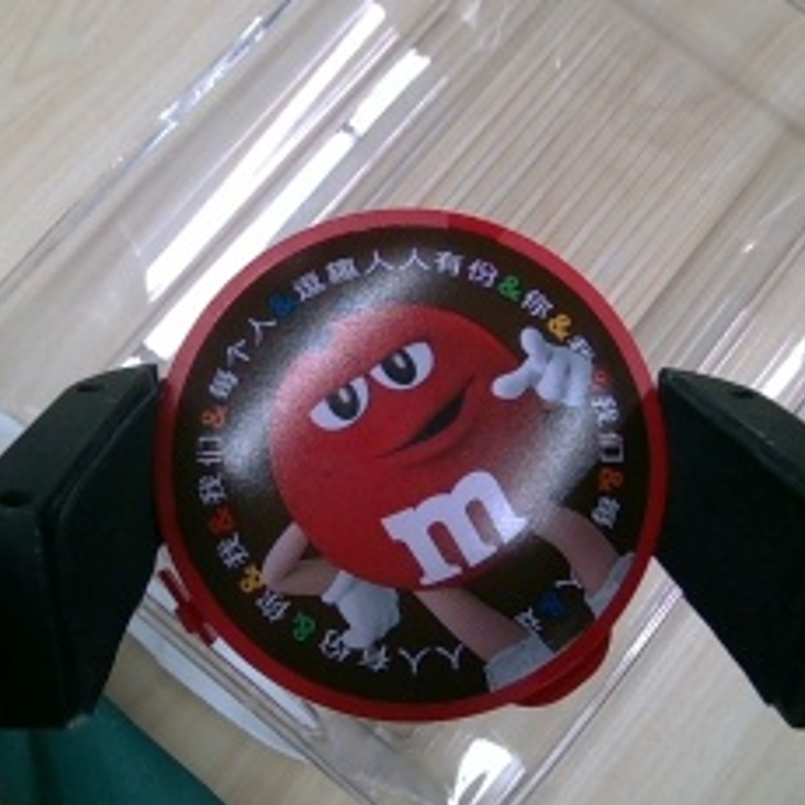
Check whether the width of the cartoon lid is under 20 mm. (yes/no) no
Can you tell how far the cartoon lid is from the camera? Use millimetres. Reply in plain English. The cartoon lid is at a depth of 84 mm.
